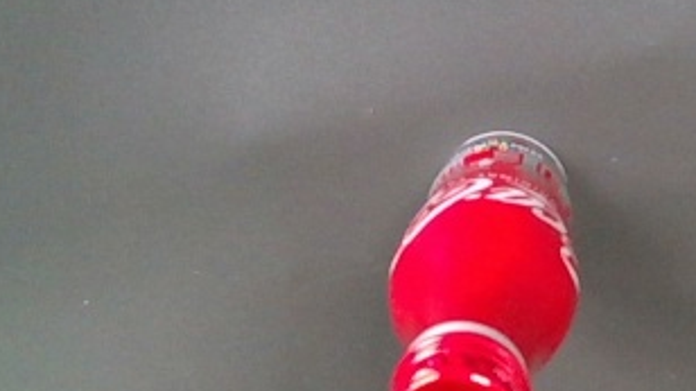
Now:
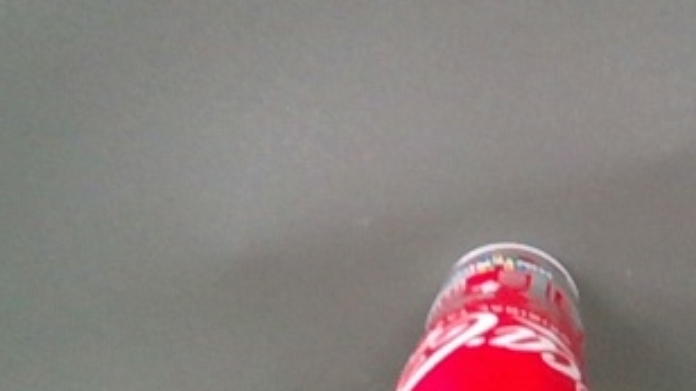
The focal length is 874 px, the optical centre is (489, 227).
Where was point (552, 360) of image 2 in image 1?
[541, 214]
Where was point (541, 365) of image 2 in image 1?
[531, 216]
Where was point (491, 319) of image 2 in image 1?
[487, 182]
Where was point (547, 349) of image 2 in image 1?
[537, 205]
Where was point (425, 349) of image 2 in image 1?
[428, 206]
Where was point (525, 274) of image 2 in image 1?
[518, 153]
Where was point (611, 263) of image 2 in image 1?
[597, 151]
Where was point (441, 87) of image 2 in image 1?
out of view
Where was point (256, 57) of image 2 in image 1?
out of view
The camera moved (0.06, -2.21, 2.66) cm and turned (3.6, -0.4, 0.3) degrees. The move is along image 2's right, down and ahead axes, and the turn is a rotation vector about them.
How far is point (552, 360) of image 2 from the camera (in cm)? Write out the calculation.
In image 1: (541, 214)
Lens distortion: small
Without the rotation = (541, 214) rotated by (-3.6, 0.4, -0.3) degrees = (547, 269)
Shift in y = 269 − 360 = -91 px
Pixels from centre = 269 − 227 = 42 px
Depth = (focal length × move down − pixels from centre × move ahead) ÷ shift = (874 × (-2.21) − 42 × 2.66) ÷ (-91) = (-1931.54 − 111.72) ÷ (-91) = -2043.26 ÷ (-91) = 22.5 cm
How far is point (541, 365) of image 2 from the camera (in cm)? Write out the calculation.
In image 1: (531, 216)
Lens distortion: small
Without the rotation = (531, 216) rotated by (-3.6, 0.4, -0.3) degrees = (537, 271)
Shift in y = 271 − 365 = -94 px
Pixels from centre = 271 − 227 = 44 px
Depth = (focal length × move down − pixels from centre × move ahead) ÷ shift = (874 × (-2.21) − 44 × 2.66) ÷ (-94) = (-1931.54 − 117.04) ÷ (-94) = -2048.58 ÷ (-94) = 21.8 cm
